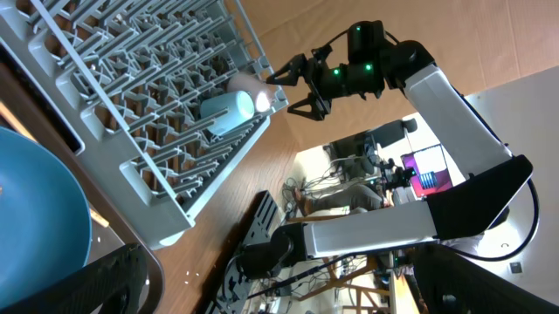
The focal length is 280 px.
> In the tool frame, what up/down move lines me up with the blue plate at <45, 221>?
Move 0.115 meters down.
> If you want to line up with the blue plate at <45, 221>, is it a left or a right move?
That's left.
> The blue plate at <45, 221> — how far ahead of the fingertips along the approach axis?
Roughly 0.160 meters.
